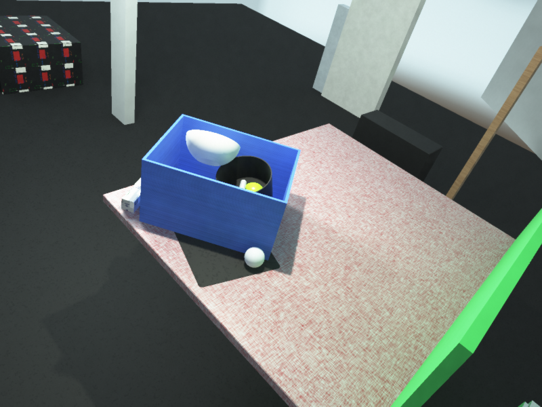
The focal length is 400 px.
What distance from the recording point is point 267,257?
1183mm

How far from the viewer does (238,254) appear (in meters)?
1.18

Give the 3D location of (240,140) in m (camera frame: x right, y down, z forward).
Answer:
(-0.098, -0.206, 1.307)

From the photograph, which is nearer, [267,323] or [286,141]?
[267,323]

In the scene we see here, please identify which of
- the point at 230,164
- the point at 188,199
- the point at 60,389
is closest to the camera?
the point at 188,199

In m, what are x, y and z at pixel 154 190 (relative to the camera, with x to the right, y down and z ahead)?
(-0.324, -0.037, 1.113)

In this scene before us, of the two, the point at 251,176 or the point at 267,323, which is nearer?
the point at 267,323

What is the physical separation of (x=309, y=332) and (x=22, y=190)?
1.96 m

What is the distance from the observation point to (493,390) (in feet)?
6.37

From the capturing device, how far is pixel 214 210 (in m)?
1.12

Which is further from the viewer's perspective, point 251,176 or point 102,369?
point 102,369

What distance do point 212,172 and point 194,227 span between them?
29.5 cm

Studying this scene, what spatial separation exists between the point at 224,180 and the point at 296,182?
0.36 metres

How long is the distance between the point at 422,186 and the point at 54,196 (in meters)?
1.95

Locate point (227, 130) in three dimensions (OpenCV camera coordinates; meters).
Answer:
(-0.139, -0.235, 1.295)

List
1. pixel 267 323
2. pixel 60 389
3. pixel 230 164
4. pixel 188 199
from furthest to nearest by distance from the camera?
pixel 60 389
pixel 230 164
pixel 188 199
pixel 267 323

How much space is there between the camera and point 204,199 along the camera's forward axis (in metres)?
1.10

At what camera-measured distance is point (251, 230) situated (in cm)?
113.3

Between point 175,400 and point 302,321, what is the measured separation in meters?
0.83

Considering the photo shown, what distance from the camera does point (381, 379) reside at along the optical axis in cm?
97.0

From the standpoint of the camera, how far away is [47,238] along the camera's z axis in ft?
6.66

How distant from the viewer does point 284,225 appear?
133.2 centimetres

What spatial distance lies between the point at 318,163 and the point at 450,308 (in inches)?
30.06
